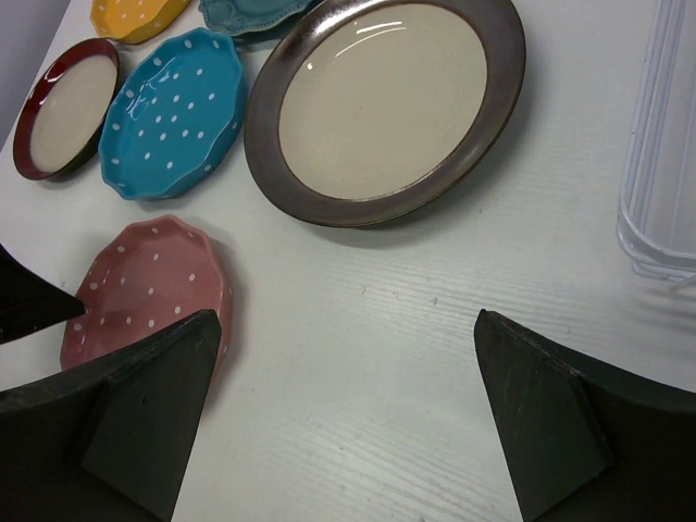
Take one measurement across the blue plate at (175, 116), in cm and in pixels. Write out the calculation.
Physical size ≈ 19.2 cm
Edge pixels: (125, 198), (226, 36)
Size in the image = √((226 − 125)² + (198 − 36)²) = 191 px
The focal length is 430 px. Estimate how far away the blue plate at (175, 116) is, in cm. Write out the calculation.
Distance = focal length × physical size / size in the image = 430 × 19.2 / 191 = 43.2 cm
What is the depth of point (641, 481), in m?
0.064
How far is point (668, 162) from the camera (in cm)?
24.0
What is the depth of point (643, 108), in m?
0.252
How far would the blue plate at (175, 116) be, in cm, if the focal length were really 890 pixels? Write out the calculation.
Distance = focal length × physical size / size in the image = 890 × 19.2 / 191 = 89.5 cm
